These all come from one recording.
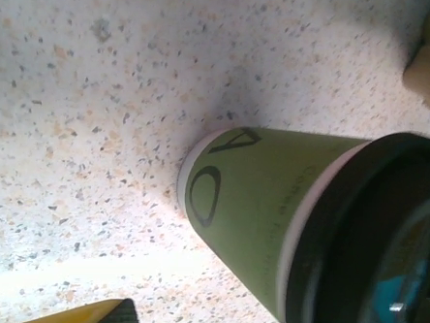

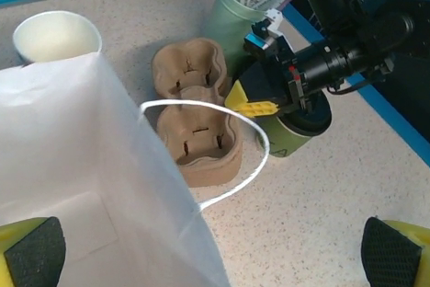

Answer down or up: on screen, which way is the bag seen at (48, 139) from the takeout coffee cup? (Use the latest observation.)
Down

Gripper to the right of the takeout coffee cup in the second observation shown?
Yes

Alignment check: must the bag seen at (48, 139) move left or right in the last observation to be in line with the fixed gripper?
Right

